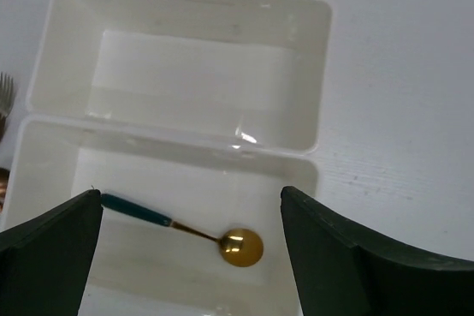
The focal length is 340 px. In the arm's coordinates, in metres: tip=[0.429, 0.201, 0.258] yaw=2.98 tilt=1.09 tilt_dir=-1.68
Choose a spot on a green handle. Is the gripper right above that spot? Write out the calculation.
Green handle: pixel (137, 210)
Going straight down, the gripper lands at: (221, 211)
Offset right in the image ~ -0.091 m
Offset up in the image ~ 0.003 m
Image right, in the arm's axes = (cos(yaw), sin(yaw)) = (cos(2.98), sin(2.98)) = (-0.987, 0.161)
Image up, in the arm's axes = (-sin(yaw), cos(yaw)) = (-0.161, -0.987)
Move = offset right * image right + offset up * image up = -0.091 * (-0.987, 0.161) + 0.003 * (-0.161, -0.987) = (0.089, -0.018) m
Goal = tip + move = (0.429, 0.201) + (0.089, -0.018) = (0.518, 0.183) m
Length of the move = sqrt(0.089**2 + (-0.018)**2) = 0.091 m
Lined up (within 0.02 m)? 0.091 >= 0.02, so no
